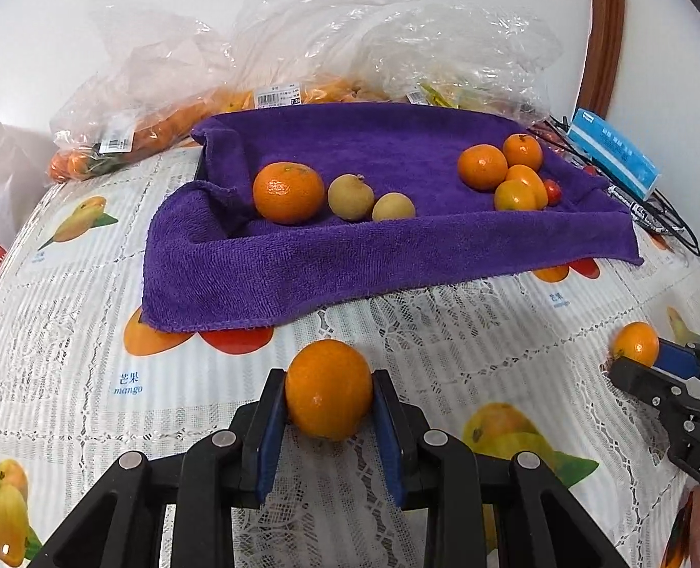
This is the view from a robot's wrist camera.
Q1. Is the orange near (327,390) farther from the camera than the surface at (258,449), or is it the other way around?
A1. The orange near (327,390) is further away.

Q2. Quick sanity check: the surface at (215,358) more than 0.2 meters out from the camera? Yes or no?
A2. No

